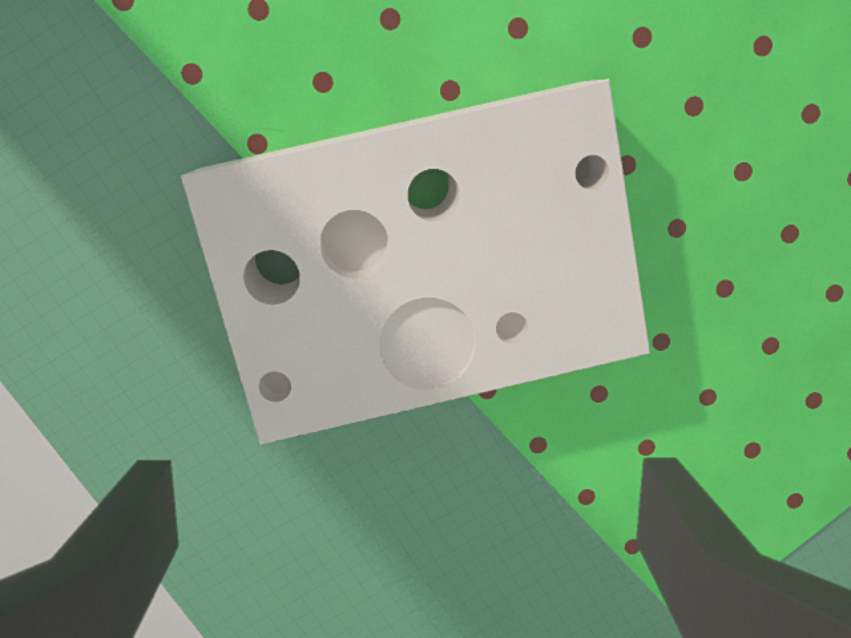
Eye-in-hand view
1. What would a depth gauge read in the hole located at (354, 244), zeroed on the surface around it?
About 0.6 inches
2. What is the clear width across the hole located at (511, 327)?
About 0.5 inches
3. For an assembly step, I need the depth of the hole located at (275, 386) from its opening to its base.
About 0.5 inches
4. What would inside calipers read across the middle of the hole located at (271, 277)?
About 0.8 inches
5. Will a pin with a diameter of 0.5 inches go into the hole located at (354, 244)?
Yes
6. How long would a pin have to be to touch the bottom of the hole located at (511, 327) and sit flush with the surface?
About 0.3 inches
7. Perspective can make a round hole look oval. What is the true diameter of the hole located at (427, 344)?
About 1.5 inches
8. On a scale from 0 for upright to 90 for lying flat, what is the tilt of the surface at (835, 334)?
About 90 degrees
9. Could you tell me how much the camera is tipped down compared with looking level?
About 74 degrees
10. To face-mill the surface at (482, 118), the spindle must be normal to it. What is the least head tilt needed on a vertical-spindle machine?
About 0 degrees
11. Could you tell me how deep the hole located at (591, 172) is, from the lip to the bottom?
About 1.0 inches
